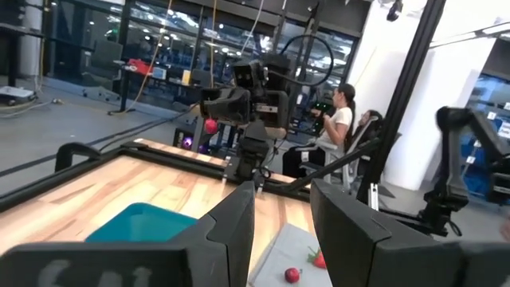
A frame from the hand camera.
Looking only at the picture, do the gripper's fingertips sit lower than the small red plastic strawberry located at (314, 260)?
no

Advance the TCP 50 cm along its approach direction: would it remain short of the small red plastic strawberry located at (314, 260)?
no

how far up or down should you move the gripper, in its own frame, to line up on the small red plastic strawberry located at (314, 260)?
down 31.8 cm

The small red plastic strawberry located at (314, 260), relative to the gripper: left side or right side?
right

